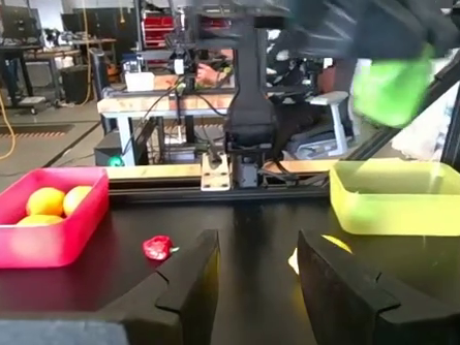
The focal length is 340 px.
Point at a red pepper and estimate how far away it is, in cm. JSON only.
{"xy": [157, 247], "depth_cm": 42.8}
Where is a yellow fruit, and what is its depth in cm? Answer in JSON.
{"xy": [47, 197], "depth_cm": 49.7}
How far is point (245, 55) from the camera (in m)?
0.504
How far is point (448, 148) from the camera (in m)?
0.572
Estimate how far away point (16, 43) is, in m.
4.422
